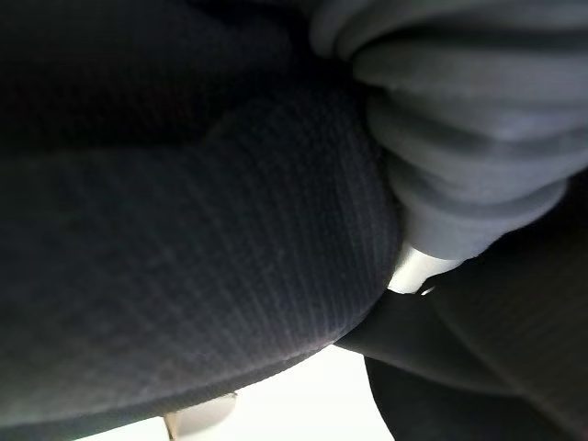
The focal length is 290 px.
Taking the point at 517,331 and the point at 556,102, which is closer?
the point at 556,102

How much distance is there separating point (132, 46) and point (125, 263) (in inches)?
2.21

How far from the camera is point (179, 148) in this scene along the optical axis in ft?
0.214

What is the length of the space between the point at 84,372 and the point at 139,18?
0.251 ft

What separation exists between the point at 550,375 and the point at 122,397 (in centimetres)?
9.5

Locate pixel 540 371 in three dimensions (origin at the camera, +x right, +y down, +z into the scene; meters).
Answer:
(0.060, 0.034, 0.071)

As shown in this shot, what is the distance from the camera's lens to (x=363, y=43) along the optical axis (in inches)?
1.93

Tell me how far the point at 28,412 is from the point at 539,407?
4.31 inches

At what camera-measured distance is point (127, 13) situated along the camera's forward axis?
0.067 meters

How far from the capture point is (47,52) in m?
0.059

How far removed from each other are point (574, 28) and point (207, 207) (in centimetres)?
6.7

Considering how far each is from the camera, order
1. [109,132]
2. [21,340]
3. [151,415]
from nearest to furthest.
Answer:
[21,340], [151,415], [109,132]

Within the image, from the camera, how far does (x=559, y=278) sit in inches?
2.81

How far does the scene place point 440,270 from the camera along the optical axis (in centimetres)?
8.0

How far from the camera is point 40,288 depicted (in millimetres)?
38

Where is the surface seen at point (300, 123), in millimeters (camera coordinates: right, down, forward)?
(0, -24, 60)

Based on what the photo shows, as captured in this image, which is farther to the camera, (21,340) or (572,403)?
(572,403)

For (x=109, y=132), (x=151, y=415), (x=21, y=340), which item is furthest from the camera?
(x=109, y=132)

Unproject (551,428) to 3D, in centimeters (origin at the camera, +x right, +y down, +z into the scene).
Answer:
(10.1, 7.8, 11.4)

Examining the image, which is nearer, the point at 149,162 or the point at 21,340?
the point at 21,340

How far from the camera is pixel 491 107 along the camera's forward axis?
0.139 ft

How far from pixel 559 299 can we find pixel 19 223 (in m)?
0.106

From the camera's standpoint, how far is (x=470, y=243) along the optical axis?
6.7 centimetres
